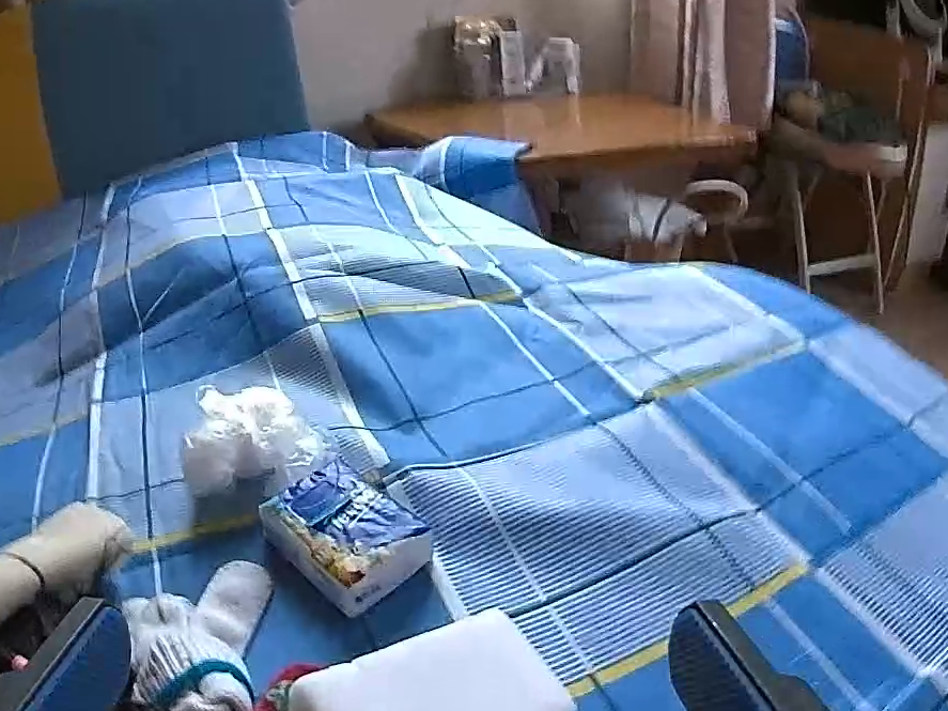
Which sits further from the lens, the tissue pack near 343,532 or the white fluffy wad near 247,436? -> The white fluffy wad
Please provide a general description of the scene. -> The photo shows a bed with a plaid cover, on which lie a crumpled white plastic bag, a small printed packet, a glove, a beige roll and a white item. Behind the bed are a wooden table, a pale curtain and a chair. The dark tips of a gripper are visible at the lower edge.
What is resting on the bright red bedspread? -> The bedspread is blue plaid, not red; various small items rest on it.
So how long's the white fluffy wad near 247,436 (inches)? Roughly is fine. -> Around 3 inches
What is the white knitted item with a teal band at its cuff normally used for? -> Covering and protecting a hand.
